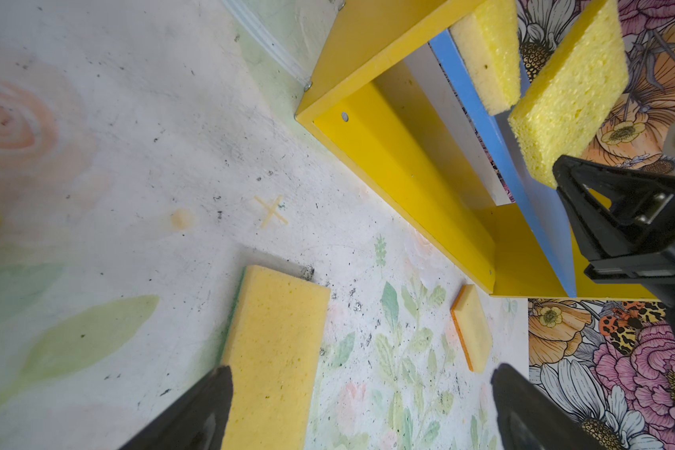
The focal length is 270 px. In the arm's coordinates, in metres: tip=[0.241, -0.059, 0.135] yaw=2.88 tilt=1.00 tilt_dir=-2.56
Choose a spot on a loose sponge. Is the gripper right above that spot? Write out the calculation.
Loose sponge: pixel (272, 362)
Going straight down, the gripper lands at: (236, 345)
Offset right in the image ≈ 0.026 m
Offset up in the image ≈ -0.013 m
Image right, in the arm's axes = (cos(yaw), sin(yaw)) = (cos(2.88), sin(2.88)) = (-0.966, 0.259)
Image up, in the arm's axes = (-sin(yaw), cos(yaw)) = (-0.259, -0.966)
Move = offset right · image right + offset up · image up = 0.026 · (-0.966, 0.259) + (-0.013) · (-0.259, -0.966) = (-0.022, 0.019) m
Target = tip + move = (0.241, -0.059) + (-0.022, 0.019) = (0.219, -0.040) m
Length of the move = √((-0.022)² + 0.019²) = 0.029 m
Lined up (within 0.02 m)? 0.029 ≥ 0.02, so no
